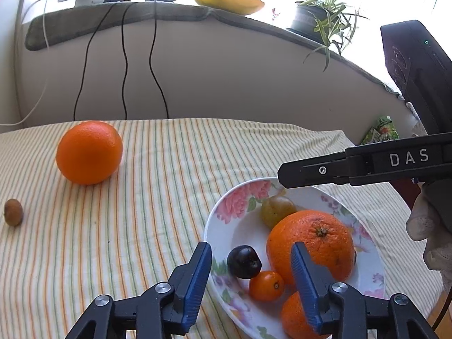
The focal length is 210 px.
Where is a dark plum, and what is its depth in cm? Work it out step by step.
Pixel: (243, 261)
Endpoints: (234, 247), (251, 279)
Size in the image = sqrt((251 - 234)^2 + (279 - 247)^2) = 36 px
Physical size ≈ 2.5 cm
Distance from the camera = focal length * physical size / size in the image = 210 * 2.5 / 36 = 14.6 cm
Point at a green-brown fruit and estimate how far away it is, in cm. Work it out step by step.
Pixel: (277, 210)
Endpoints: (261, 218), (289, 199)
Size in the image = sqrt((289 - 261)^2 + (218 - 199)^2) = 34 px
Physical size ≈ 3.1 cm
Distance from the camera = focal length * physical size / size in the image = 210 * 3.1 / 34 = 19.1 cm
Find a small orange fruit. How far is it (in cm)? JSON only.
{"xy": [267, 286], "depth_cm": 13.5}
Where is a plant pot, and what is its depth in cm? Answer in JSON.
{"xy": [306, 17], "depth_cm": 41.9}
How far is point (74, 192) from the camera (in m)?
0.163
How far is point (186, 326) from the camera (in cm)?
6.3
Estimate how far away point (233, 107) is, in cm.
50.5
